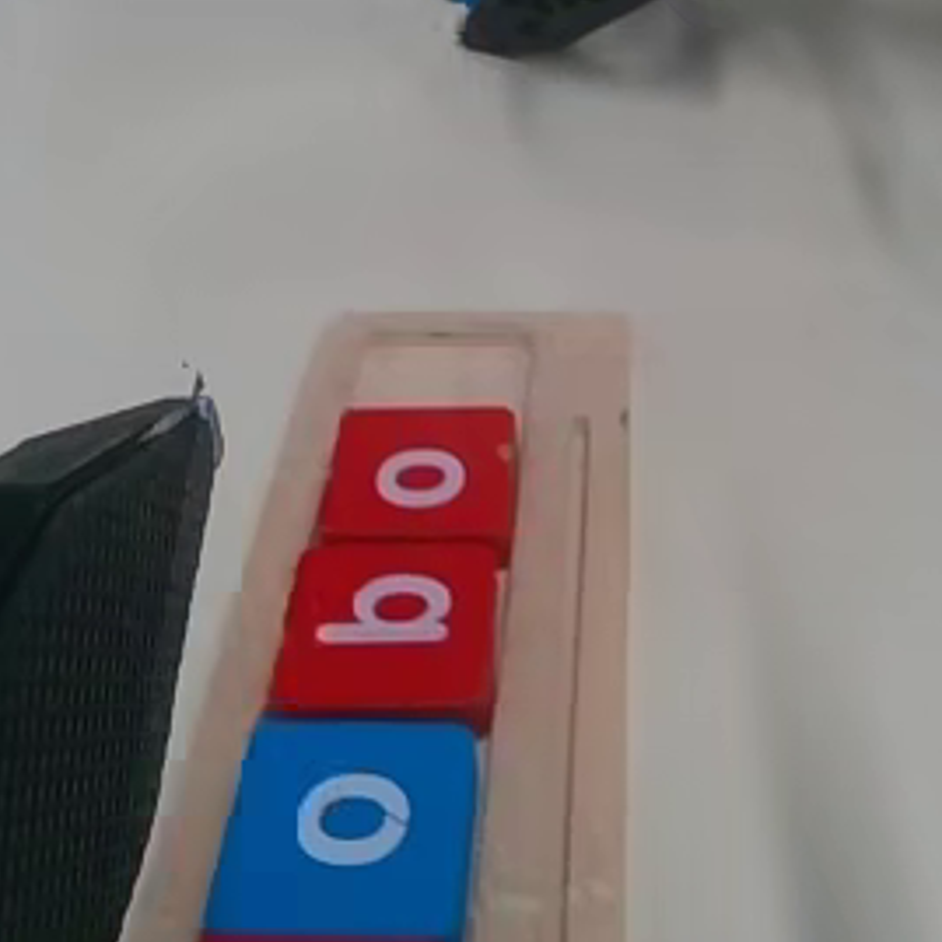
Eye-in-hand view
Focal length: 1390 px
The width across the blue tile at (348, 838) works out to 0.030 meters.
